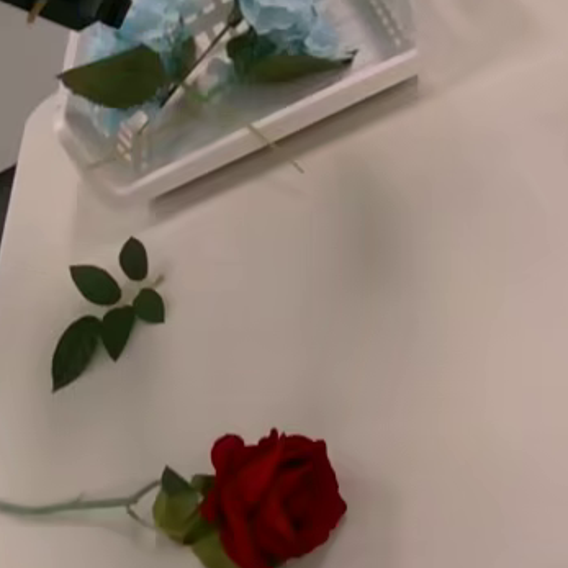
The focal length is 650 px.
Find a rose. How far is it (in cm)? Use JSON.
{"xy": [265, 504], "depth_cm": 34.8}
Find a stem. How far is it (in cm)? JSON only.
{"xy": [77, 501], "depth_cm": 48.3}
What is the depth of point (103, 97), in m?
0.617
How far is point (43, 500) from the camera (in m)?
0.501
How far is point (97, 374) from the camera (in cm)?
56.4
